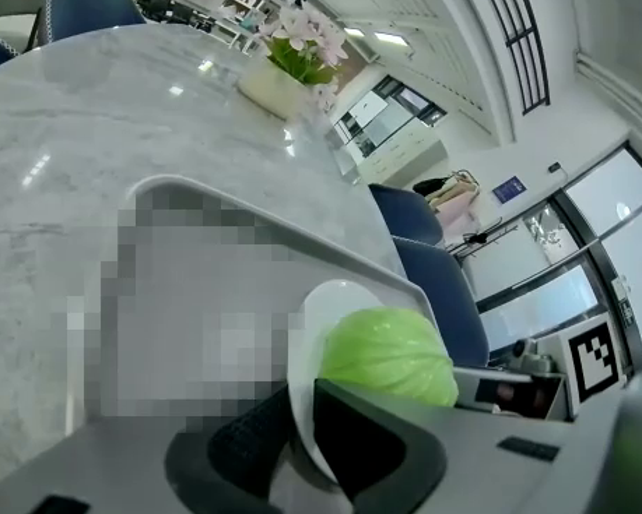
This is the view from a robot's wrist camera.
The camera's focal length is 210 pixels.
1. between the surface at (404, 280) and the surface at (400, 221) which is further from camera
The surface at (400, 221)
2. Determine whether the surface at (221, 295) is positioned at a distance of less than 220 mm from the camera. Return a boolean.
True
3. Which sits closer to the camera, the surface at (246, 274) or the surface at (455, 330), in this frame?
The surface at (246, 274)
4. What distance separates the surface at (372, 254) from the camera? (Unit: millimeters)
357 mm
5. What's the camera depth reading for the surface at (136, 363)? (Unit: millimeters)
71 mm
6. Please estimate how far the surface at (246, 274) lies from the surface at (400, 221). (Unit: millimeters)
754 mm
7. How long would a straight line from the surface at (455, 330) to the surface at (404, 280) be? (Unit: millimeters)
190 mm
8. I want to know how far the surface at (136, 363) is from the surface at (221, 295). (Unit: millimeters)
63 mm
